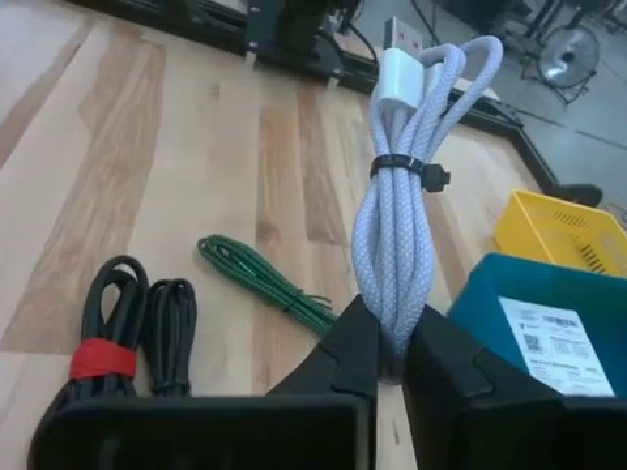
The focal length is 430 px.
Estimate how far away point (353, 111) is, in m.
0.536
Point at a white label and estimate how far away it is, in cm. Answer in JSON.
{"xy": [551, 338], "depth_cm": 33.5}
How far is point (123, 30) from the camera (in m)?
0.462
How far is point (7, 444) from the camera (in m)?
0.195
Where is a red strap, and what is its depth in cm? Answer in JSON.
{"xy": [102, 358], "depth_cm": 21.0}
